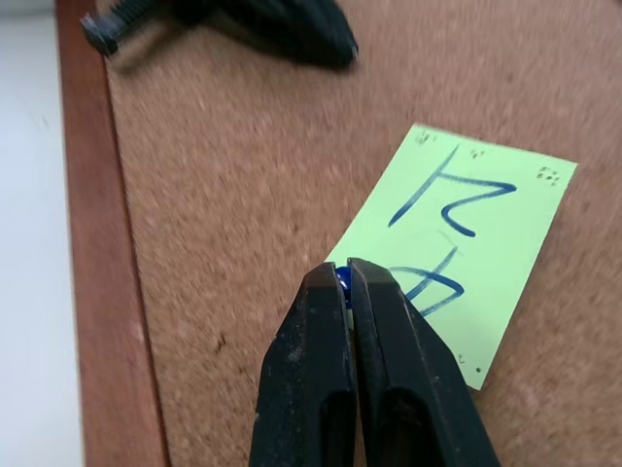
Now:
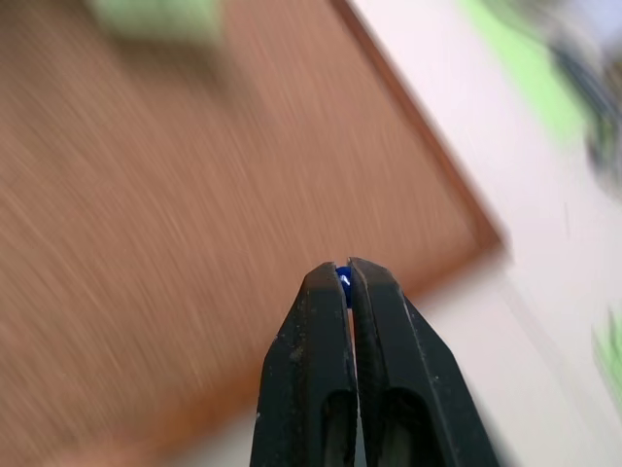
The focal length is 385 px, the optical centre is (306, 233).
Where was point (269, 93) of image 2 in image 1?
[547, 96]
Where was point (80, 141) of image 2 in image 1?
[347, 167]
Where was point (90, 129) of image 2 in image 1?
[356, 154]
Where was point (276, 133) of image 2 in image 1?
[570, 142]
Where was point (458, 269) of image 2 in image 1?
out of view
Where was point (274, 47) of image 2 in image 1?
[538, 43]
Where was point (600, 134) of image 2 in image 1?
out of view
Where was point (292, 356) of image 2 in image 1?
on the gripper
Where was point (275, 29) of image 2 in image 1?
[533, 25]
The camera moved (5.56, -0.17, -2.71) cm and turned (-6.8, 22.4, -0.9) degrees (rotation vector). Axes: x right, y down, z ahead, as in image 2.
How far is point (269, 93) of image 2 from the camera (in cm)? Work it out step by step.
In image 1: (547, 96)
Lens distortion: small
Without the rotation = (547, 96) rotated by (6.8, -22.4, 0.9) degrees = (379, 69)
Parallax in x = 379 - 269 = 110 px
Pixels from centre = 379 - 306 = 73 px
Depth = (focal length × move right - pixels from centre × move ahead) / parallax = (385 × 5.56 - 73 × (-2.71)) / 110 = (2140.6 - (-197.83)) / 110 = 2338.43 / 110 = 21.3 cm
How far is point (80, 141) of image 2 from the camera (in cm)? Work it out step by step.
In image 1: (347, 167)
Lens distortion: small
Without the rotation = (347, 167) rotated by (6.8, -22.4, 0.9) degrees = (194, 114)
Parallax in x = 194 - 80 = 114 px
Pixels from centre = 194 - 306 = -112 px
Depth = (focal length × move right - pixels from centre × move ahead) / parallax = (385 × 5.56 - (-112) × (-2.71)) / 114 = (2140.6 - 303.52) / 114 = 1837.08 / 114 = 16.1 cm
